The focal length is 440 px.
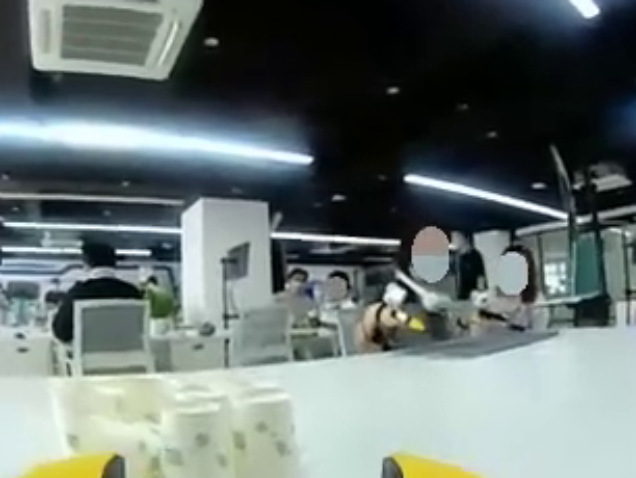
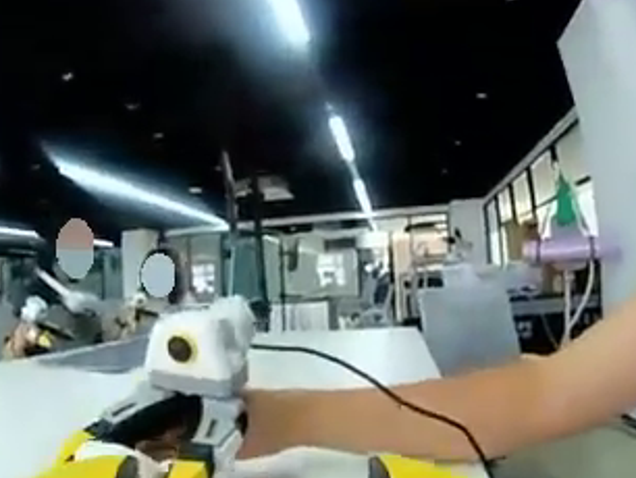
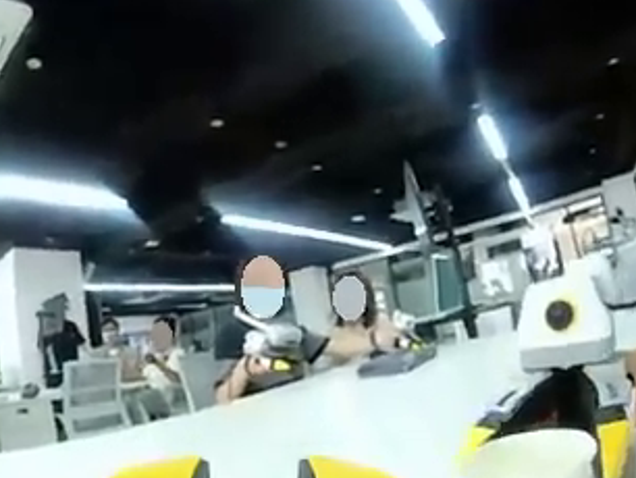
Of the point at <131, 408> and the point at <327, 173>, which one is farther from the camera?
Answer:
The point at <327, 173>.
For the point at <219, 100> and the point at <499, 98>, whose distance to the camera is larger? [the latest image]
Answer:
The point at <499, 98>.
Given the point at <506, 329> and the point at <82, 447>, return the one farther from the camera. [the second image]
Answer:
The point at <506, 329>.
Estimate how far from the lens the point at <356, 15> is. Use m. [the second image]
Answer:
2.80 metres.
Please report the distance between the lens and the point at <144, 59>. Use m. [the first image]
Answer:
2.60 metres.
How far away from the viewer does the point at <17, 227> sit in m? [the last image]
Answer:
4.22 metres.
